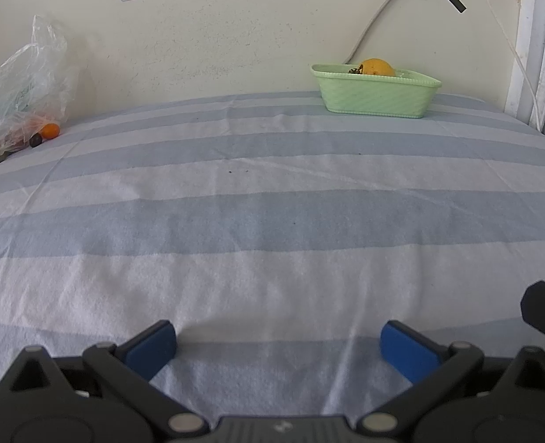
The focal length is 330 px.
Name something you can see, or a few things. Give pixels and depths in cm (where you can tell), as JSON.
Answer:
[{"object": "pale green basket", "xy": [376, 93], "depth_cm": 37.4}, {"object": "blue-and-white striped cloth", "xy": [256, 219], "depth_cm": 21.9}, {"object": "orange fruit", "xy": [378, 66], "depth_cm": 44.3}, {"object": "clear plastic bag", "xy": [12, 100]}]

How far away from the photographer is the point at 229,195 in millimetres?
245

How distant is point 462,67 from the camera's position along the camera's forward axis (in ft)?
1.718

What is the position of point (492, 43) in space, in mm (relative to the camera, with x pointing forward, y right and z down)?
(485, 444, -379)

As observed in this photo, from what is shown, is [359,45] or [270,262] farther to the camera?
[359,45]

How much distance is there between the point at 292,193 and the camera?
0.242 m

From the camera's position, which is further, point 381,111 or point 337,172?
point 381,111

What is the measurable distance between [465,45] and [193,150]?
0.563 metres

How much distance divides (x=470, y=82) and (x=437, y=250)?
1.831 feet

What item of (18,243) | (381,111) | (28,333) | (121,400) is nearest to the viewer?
(121,400)

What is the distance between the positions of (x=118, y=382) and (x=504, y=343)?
17.3cm

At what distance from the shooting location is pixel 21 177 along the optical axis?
1.063ft

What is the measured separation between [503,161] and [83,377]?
388mm

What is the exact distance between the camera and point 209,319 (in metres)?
0.157

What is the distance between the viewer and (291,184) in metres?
0.253

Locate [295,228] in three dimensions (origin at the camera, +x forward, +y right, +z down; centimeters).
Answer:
(21.0, 1.4, 0.4)

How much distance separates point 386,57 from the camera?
521 millimetres

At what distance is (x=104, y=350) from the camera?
84 mm
